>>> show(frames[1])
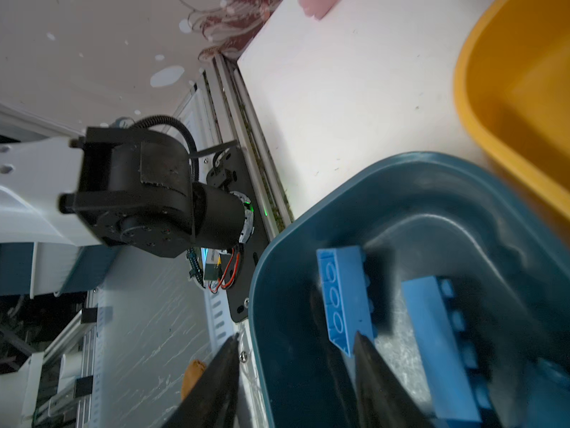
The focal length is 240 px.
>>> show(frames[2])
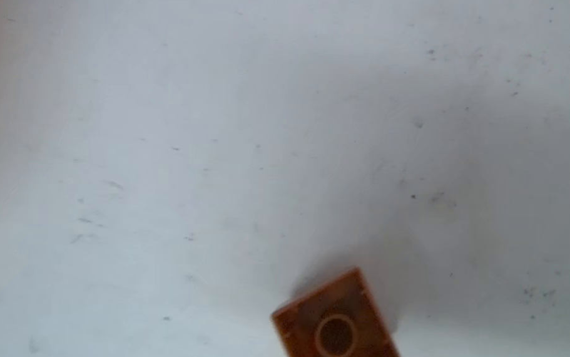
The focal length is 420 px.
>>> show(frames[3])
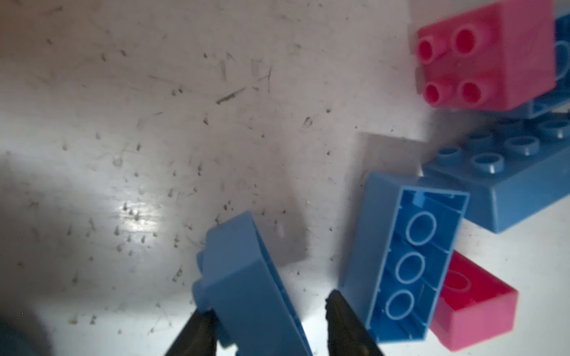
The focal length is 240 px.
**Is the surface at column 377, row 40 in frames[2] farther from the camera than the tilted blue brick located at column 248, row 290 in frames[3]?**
yes

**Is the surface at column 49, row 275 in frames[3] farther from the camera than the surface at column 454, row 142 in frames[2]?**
no

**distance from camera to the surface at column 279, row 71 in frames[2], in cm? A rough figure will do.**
17 cm

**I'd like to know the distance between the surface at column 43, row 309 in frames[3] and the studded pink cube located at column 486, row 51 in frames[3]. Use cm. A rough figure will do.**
18 cm

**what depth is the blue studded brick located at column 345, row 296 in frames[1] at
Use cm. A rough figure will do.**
16 cm

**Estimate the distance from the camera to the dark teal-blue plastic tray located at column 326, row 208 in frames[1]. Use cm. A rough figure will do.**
15 cm

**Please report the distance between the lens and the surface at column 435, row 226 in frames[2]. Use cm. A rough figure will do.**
16 cm

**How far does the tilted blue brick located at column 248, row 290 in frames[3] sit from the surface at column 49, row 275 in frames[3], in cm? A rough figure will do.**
8 cm

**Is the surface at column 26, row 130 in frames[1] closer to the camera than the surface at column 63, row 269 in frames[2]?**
no

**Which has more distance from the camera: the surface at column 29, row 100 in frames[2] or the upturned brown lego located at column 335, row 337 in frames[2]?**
the surface at column 29, row 100 in frames[2]

